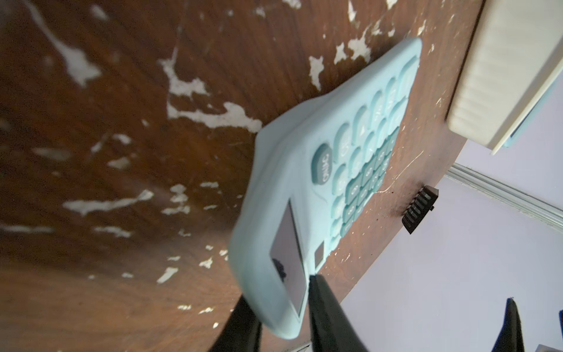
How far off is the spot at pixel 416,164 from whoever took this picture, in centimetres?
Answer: The camera is separated from the spot at pixel 416,164 by 30.2 centimetres.
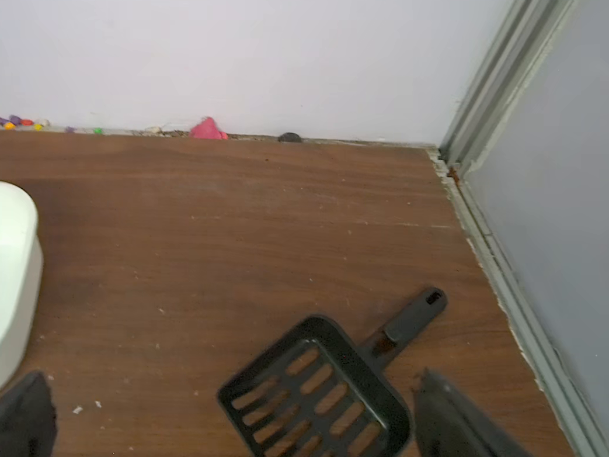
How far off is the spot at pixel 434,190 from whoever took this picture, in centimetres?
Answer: The camera is separated from the spot at pixel 434,190 by 50.9 centimetres.
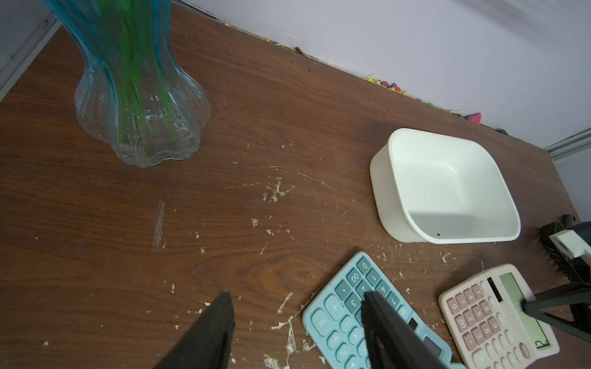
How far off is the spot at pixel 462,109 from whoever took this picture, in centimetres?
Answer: The camera is separated from the spot at pixel 462,109 by 54.6 centimetres.
